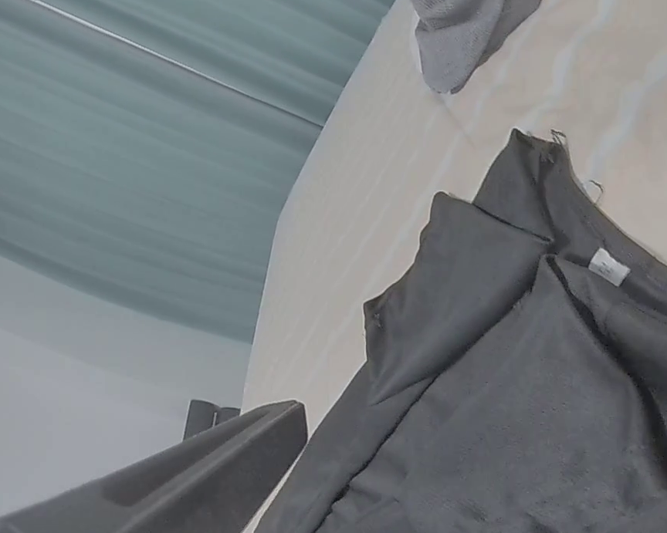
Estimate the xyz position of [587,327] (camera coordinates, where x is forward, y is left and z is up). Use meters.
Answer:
(0.135, -0.096, -0.027)

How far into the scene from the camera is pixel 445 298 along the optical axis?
0.835 ft

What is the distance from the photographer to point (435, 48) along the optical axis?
34.4cm

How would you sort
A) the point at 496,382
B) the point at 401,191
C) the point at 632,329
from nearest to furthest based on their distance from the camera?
the point at 632,329
the point at 496,382
the point at 401,191

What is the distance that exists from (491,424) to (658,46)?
20.8 centimetres

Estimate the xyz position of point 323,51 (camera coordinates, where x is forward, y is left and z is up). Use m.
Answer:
(1.501, 0.083, 0.845)

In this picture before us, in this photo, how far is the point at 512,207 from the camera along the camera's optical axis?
0.673 ft

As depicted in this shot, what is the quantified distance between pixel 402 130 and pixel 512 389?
0.385 meters

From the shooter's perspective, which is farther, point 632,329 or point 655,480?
point 632,329

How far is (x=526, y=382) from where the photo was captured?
16.6 cm

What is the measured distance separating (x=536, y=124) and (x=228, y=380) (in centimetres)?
275.2

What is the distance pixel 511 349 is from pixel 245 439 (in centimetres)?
14.2

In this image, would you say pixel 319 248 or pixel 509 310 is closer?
pixel 509 310

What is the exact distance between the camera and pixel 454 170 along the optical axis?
0.305 metres

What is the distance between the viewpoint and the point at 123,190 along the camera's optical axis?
2.049 m

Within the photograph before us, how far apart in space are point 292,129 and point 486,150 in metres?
1.610

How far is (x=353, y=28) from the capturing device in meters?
1.424

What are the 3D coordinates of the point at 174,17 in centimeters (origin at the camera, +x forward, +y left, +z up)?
(144.8, 69.9, 93.7)

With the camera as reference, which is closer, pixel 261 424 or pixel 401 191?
pixel 261 424

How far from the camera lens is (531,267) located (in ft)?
0.590

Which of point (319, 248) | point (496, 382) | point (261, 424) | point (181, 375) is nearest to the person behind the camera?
point (261, 424)

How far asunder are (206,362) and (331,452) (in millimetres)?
2517

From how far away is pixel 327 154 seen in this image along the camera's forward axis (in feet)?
3.409
